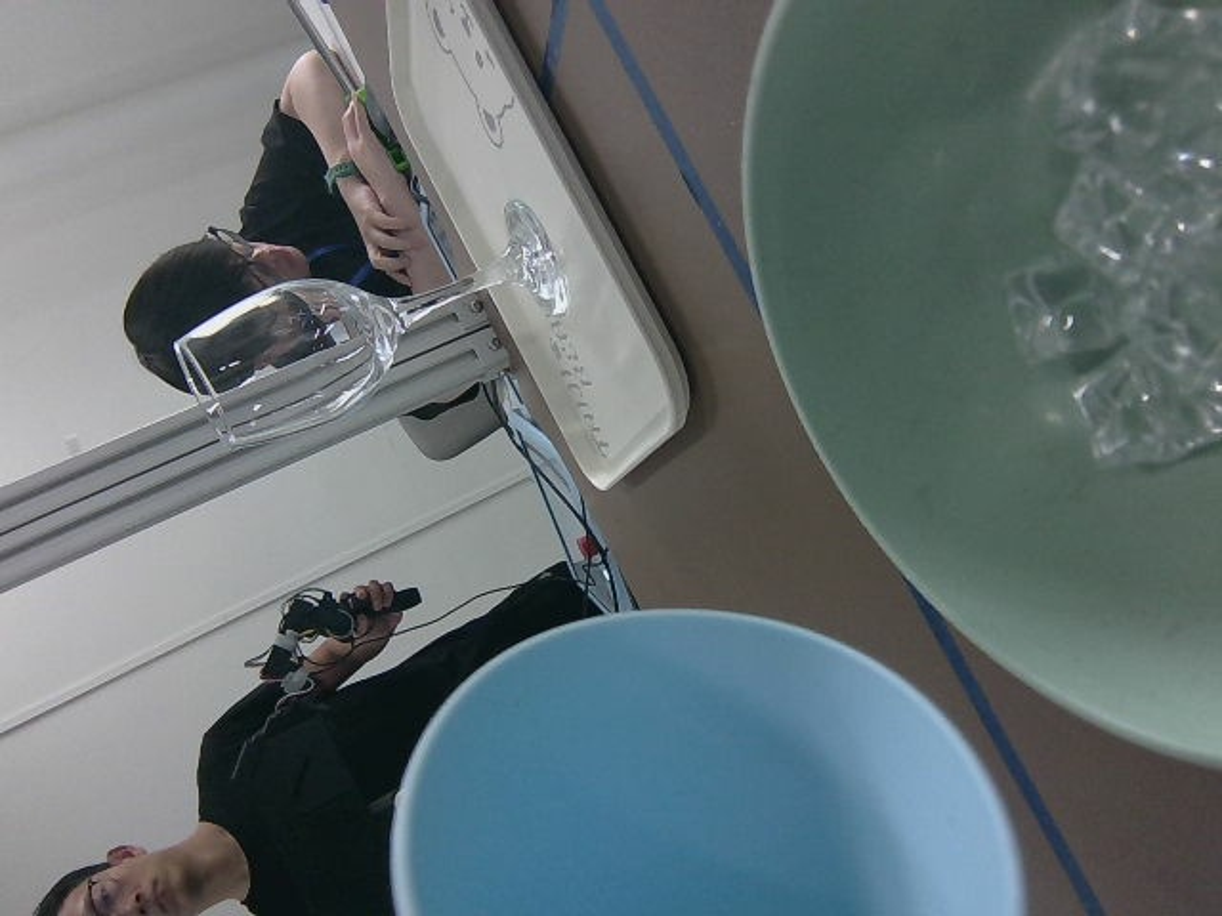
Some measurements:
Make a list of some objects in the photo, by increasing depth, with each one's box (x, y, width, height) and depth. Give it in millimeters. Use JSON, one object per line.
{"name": "green bowl", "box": [745, 0, 477, 765], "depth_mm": 173}
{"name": "clear plastic ice cube", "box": [1006, 256, 115, 107], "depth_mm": 178}
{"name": "clear wine glass", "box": [176, 200, 393, 248], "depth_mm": 456}
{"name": "white tray", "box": [388, 0, 301, 490], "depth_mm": 486}

